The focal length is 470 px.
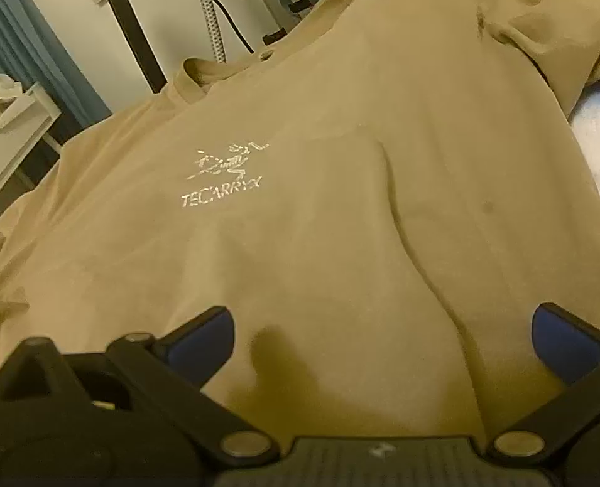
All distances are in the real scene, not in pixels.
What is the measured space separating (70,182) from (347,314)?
36.4 centimetres

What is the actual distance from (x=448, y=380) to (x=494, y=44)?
17.3cm

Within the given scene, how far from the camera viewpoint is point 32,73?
5.349ft

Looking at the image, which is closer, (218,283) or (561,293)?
(561,293)

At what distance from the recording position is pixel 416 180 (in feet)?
0.650

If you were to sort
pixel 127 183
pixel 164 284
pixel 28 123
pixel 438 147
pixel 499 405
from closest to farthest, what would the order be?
pixel 499 405, pixel 438 147, pixel 164 284, pixel 127 183, pixel 28 123

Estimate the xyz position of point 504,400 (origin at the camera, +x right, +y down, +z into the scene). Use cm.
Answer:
(6.0, 5.0, 12.8)

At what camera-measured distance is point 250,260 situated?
22.4 cm

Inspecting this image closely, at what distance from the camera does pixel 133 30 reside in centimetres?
96.6

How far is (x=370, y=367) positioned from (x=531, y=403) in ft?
0.181

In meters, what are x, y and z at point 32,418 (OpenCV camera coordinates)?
(-0.041, 0.027, 0.059)

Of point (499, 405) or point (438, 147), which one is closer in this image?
point (499, 405)

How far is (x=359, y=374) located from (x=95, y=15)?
1.874m

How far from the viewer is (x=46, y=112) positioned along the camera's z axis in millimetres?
1525

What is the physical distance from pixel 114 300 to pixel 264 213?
4.25 inches

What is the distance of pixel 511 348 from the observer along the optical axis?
13.7 cm

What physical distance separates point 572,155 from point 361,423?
127mm

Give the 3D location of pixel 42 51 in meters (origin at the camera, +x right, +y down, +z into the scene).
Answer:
(-1.087, -0.731, 1.584)

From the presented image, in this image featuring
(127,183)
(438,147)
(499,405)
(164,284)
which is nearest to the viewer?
(499,405)

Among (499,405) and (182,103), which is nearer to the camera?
(499,405)

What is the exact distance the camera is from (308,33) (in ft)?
1.257

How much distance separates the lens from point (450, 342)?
0.143m

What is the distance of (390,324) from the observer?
15.9 centimetres
